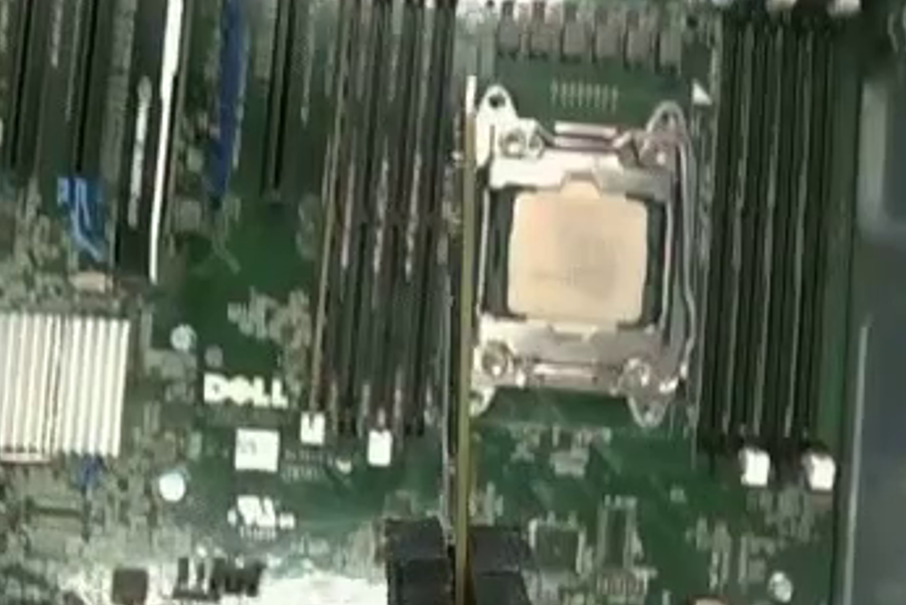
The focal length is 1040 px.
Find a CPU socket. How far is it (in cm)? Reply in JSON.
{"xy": [587, 205], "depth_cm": 32.5}
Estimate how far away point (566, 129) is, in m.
0.33
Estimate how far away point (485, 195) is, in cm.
32.6
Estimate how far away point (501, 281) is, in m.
0.33
